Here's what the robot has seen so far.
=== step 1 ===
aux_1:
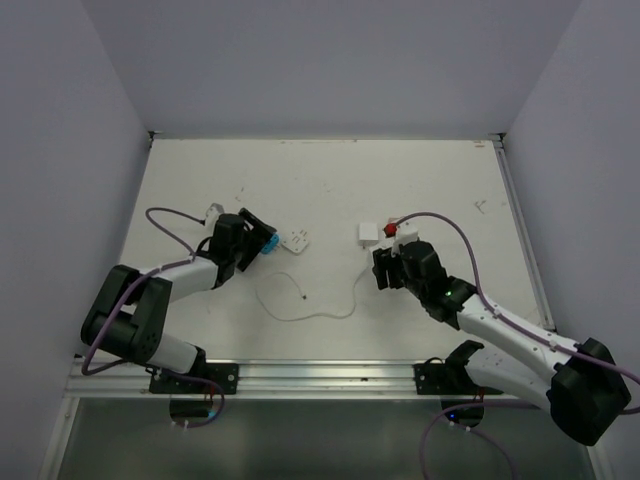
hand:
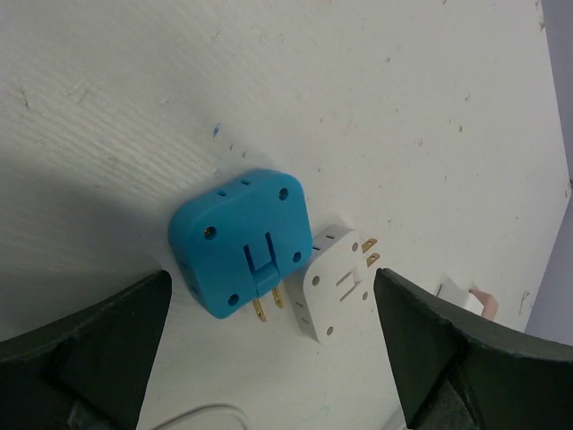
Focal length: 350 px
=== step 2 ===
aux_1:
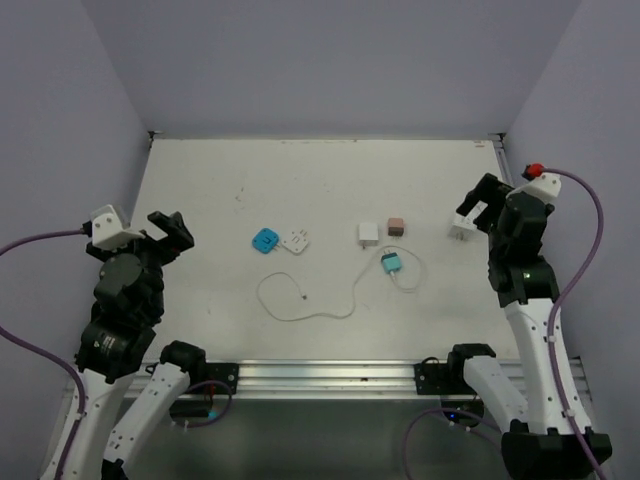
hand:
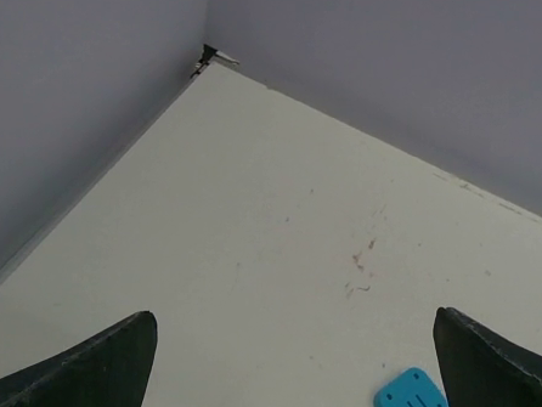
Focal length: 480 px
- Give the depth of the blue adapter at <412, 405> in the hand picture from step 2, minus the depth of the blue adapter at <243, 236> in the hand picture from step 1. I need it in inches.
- 11.0 inches
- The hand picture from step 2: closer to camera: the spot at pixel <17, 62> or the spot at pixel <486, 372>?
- the spot at pixel <486, 372>
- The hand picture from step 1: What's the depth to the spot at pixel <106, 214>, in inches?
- 5.1 inches
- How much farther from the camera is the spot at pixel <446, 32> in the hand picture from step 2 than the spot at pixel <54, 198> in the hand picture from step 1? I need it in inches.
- 19.5 inches
